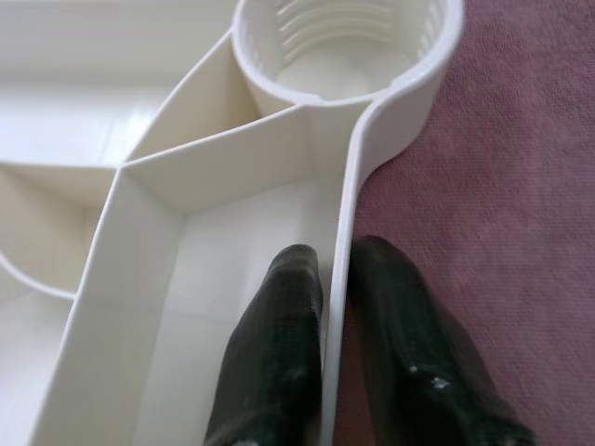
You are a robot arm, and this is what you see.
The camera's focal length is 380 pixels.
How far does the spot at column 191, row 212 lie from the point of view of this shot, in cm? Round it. 13 centimetres
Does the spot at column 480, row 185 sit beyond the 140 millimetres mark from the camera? no
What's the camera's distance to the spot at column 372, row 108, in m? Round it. 0.11 metres
